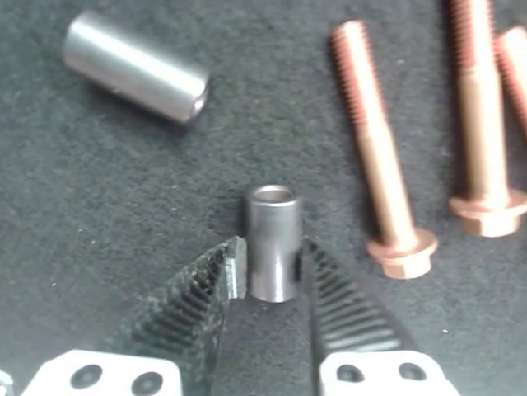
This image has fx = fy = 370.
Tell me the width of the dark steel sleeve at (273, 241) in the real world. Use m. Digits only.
0.019
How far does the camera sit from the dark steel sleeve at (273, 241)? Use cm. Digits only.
11.9
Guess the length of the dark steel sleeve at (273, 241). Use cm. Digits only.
4.0
